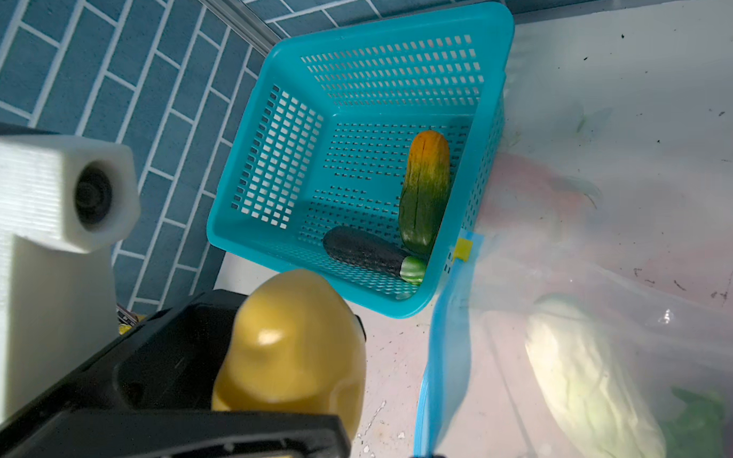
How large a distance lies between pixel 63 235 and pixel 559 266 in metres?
0.329

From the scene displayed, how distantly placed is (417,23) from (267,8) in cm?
38.8

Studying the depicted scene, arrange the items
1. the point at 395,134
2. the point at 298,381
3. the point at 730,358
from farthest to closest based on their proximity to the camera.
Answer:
the point at 395,134, the point at 730,358, the point at 298,381

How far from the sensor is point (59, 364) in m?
0.139

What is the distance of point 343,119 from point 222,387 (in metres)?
0.491

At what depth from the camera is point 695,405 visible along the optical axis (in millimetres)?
220

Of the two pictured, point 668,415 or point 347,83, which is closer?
point 668,415

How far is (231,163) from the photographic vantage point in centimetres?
51.5

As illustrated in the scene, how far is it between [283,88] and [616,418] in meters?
0.525

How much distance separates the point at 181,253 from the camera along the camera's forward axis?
2.220ft

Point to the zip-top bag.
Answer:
(596,393)

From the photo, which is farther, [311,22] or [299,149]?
[311,22]

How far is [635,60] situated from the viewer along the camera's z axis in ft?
1.073

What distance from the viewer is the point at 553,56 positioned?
383mm

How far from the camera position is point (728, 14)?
28.8 cm

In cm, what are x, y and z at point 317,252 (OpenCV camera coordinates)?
(-6.2, 3.3, 51.2)

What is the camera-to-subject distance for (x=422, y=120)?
473 millimetres

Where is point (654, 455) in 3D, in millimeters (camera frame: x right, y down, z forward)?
(203, 149, 213)
